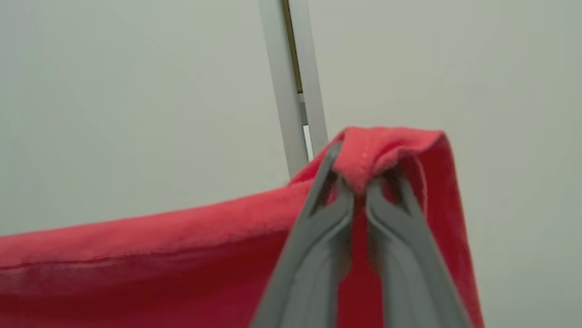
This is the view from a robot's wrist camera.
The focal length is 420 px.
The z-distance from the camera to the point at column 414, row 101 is 66.3 cm.
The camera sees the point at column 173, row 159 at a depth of 82.4 cm.
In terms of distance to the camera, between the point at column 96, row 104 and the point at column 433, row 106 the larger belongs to the point at column 96, row 104.
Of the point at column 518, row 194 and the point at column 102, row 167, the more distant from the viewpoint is the point at column 102, row 167.
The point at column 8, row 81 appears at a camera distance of 88.9 cm.
